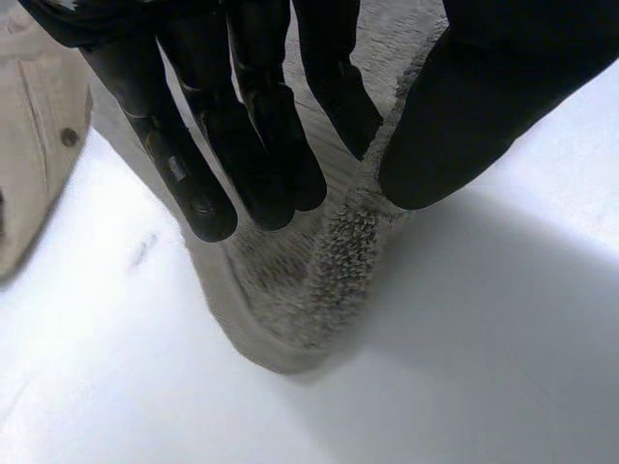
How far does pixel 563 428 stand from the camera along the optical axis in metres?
0.129

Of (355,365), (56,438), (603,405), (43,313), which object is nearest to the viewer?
(603,405)

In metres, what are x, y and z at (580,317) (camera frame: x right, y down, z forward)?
(0.097, 0.030, 0.136)

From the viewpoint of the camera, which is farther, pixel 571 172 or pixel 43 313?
pixel 43 313

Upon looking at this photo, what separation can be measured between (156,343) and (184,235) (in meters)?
0.065

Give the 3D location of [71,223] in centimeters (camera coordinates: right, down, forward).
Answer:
(-19.7, -0.9, 31.0)

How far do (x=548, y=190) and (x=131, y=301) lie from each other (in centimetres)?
23.3

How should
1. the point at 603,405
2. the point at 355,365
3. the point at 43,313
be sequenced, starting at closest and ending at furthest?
the point at 603,405, the point at 355,365, the point at 43,313

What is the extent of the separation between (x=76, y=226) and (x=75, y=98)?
12.4cm

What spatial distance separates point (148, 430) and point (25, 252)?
22.9cm

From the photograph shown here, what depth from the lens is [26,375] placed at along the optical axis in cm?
26.6

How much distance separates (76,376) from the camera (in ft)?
0.785

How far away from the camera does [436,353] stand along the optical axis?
5.90 inches

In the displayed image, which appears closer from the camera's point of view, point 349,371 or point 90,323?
point 349,371

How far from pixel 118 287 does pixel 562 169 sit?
255 millimetres

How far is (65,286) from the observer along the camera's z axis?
0.922ft

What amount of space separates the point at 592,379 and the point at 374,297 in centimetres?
8.2

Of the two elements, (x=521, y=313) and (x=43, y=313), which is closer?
(x=521, y=313)

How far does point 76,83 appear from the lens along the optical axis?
0.341 m

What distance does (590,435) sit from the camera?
0.126 m

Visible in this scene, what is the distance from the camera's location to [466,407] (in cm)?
14.1

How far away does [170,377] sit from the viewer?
203mm

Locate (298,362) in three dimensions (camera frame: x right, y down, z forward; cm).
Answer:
(-0.5, 5.8, 17.2)
